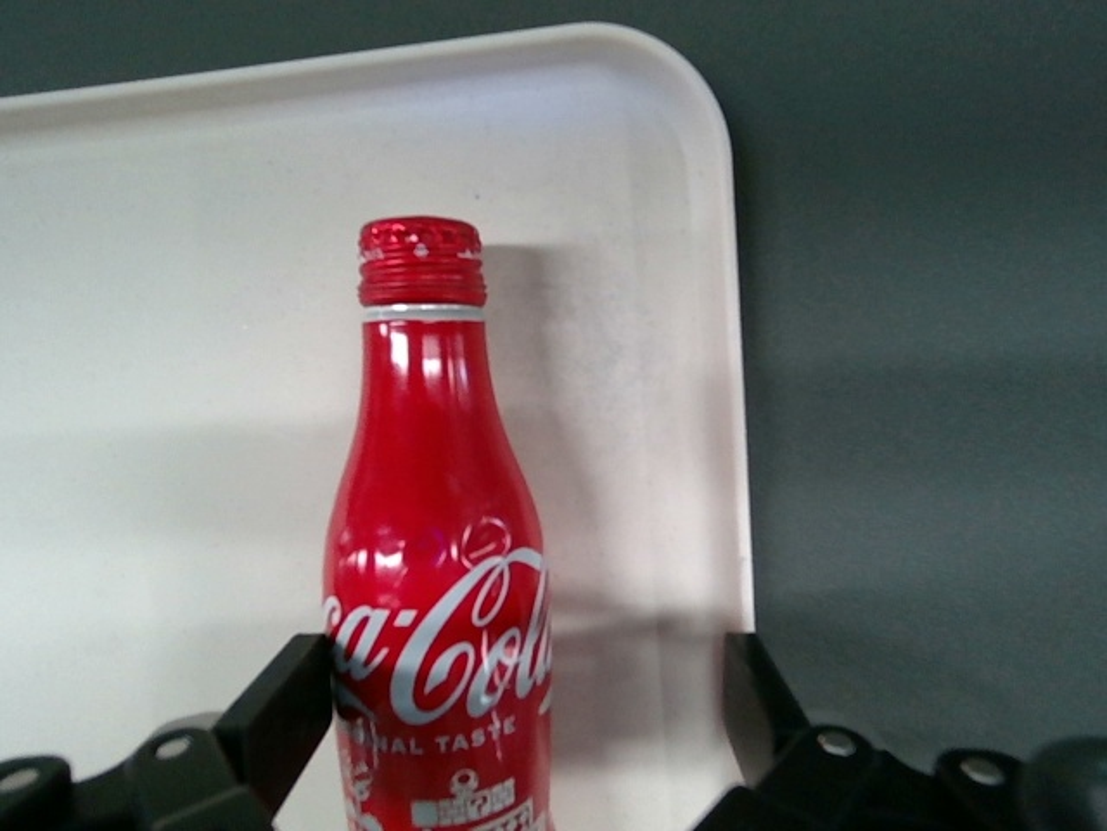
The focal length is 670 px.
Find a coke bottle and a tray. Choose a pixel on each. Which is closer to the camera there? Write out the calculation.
Coke bottle: pixel (441, 572), depth ≈ 13.2 cm
Tray: pixel (173, 210), depth ≈ 19.1 cm
Compare the depths: 13.2 < 19.1
Answer: coke bottle
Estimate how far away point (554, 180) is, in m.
0.180
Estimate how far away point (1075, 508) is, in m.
0.176
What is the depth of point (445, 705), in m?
0.134
